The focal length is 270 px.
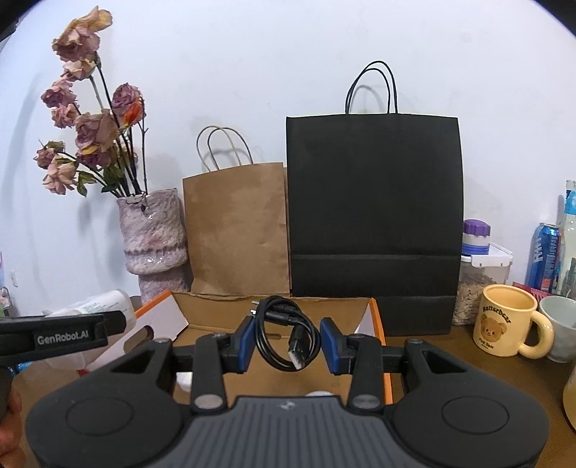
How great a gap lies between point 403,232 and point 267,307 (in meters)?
0.27

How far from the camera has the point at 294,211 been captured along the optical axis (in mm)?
370

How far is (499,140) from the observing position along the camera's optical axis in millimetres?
355

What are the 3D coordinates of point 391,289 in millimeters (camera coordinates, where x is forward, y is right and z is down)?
(366, 147, 42)

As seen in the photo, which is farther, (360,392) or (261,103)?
(261,103)

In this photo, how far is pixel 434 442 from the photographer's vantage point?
38 mm

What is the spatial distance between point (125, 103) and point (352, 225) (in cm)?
37.9

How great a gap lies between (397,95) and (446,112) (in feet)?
0.32

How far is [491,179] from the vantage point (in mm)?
384

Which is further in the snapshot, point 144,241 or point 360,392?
point 144,241

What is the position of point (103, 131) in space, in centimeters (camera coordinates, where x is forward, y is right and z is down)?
(30.6, -28.9, -20.0)

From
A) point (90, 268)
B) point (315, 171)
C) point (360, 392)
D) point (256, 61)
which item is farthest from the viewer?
point (90, 268)

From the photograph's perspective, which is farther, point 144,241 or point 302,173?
point 144,241

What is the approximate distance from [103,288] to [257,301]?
569mm

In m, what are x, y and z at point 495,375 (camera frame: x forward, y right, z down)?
(0.245, 0.268, 0.149)

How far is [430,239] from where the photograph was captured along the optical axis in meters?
0.33

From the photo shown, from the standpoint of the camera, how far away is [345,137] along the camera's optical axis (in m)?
0.33

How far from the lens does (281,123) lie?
439 mm

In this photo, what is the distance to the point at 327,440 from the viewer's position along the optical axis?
4.4 centimetres

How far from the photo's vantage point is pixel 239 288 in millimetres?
458

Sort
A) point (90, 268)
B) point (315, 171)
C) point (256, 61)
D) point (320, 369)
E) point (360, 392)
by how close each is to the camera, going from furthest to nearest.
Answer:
point (90, 268) > point (256, 61) > point (315, 171) > point (320, 369) > point (360, 392)

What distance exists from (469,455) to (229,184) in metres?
0.46

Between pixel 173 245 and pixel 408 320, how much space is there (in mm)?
419
